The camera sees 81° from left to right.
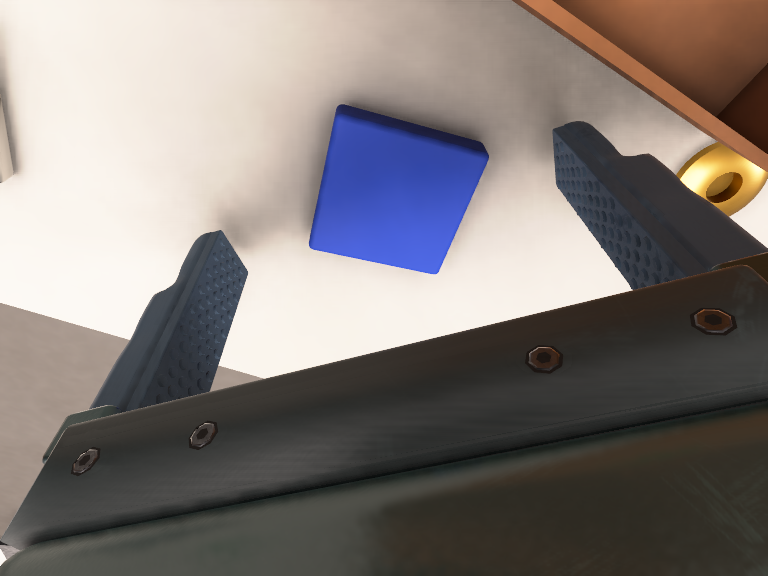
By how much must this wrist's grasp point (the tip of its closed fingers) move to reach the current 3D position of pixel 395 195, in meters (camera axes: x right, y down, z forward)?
(0.003, -0.003, -0.002)

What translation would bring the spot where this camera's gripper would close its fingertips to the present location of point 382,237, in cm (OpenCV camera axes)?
(-0.1, 0.9, 0.8)

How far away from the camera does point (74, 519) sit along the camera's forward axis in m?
0.06

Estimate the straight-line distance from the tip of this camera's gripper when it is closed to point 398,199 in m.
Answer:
0.005

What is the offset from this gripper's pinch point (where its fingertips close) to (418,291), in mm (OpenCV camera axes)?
(14, 29, 40)

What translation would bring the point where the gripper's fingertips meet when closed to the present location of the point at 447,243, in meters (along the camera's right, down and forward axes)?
(0.022, 0.011, 0.010)

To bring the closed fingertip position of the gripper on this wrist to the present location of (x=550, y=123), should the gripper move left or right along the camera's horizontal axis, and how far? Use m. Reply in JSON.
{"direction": "right", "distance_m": 0.054}

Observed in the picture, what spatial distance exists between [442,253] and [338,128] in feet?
0.19

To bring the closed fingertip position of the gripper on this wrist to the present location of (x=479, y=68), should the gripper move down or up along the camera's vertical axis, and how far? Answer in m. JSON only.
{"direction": "up", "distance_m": 0.039}

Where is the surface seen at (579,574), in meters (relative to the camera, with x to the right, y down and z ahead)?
(0.017, 0.026, 0.040)

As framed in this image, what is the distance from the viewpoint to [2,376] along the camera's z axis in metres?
1.37

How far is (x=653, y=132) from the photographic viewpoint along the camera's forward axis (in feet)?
0.49

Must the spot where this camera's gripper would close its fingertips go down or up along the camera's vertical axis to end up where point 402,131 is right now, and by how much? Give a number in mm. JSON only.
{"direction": "up", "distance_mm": 20}

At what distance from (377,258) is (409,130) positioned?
47 millimetres

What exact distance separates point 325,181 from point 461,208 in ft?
0.15

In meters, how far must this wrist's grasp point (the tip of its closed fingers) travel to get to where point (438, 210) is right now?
0.02

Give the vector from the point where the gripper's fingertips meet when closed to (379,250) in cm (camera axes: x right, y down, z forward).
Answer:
(-0.2, 1.4, 1.1)

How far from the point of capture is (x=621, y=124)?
14.8cm

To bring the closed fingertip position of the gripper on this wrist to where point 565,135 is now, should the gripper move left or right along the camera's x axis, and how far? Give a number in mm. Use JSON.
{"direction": "right", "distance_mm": 52}

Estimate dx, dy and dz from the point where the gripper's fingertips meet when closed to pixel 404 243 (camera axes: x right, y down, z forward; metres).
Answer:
(0.007, 0.011, 0.010)
